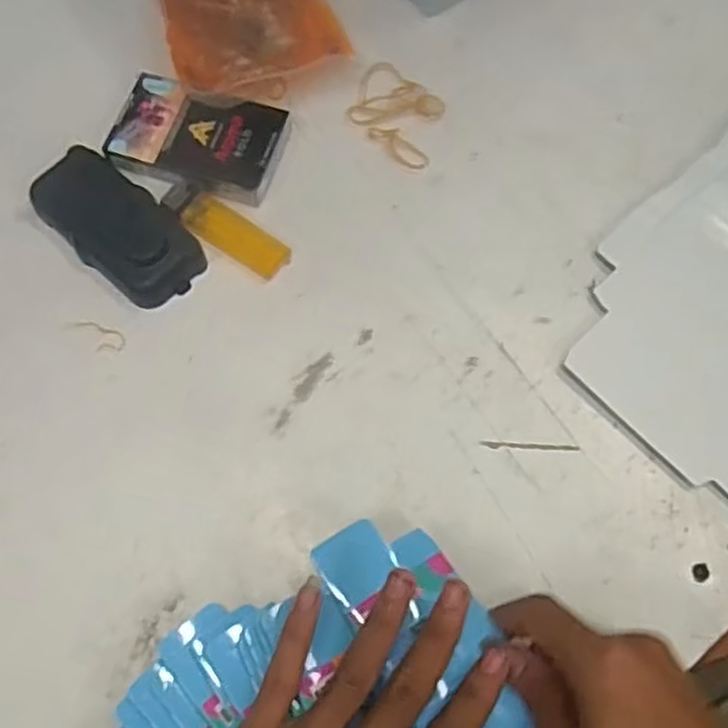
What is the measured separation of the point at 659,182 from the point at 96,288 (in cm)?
34.0

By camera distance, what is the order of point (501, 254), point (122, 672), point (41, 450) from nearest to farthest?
1. point (122, 672)
2. point (41, 450)
3. point (501, 254)

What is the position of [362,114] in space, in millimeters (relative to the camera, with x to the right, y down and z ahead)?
(-1, -157, 464)

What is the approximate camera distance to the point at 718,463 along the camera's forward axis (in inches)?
15.35

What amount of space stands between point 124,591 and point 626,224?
1.130ft

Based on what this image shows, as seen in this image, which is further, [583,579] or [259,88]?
[259,88]

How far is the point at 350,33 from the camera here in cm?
47.8

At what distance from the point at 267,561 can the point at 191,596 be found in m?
0.041

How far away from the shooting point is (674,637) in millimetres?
359

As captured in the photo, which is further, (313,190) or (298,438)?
(313,190)

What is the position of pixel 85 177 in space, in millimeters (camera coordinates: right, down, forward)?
(-162, -109, 428)

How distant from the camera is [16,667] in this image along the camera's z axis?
0.358 metres

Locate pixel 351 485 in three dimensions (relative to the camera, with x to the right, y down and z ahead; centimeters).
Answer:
(-0.6, 6.4, 38.7)

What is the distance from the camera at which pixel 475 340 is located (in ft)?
1.375

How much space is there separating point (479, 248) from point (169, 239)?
18.0 cm

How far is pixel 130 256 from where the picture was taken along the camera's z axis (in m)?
0.405

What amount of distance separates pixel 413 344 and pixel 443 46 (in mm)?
216

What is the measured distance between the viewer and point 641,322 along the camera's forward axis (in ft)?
1.363

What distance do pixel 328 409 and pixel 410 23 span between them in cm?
27.4

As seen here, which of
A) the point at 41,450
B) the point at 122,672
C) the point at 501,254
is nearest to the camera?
the point at 122,672

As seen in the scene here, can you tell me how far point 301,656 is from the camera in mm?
315

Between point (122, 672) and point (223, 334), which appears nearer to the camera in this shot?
point (122, 672)

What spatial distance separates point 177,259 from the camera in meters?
0.410
